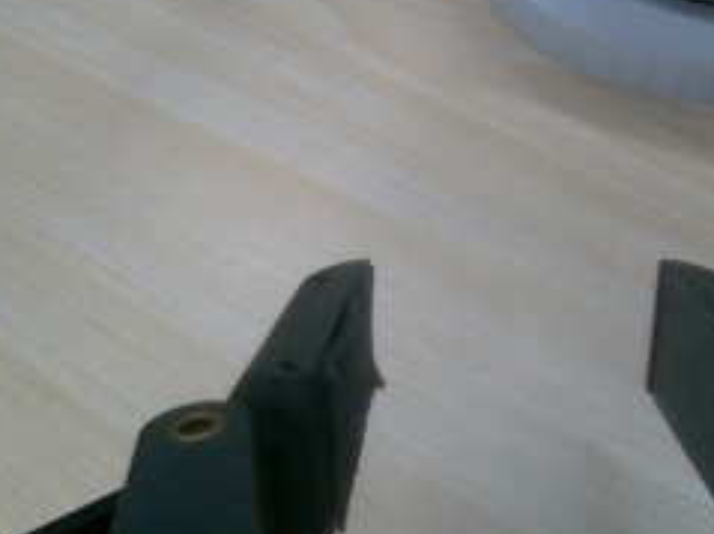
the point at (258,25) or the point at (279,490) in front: The point at (279,490).
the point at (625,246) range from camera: 16 centimetres.
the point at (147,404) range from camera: 16 centimetres.
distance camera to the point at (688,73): 17 centimetres.
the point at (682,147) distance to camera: 17 centimetres.
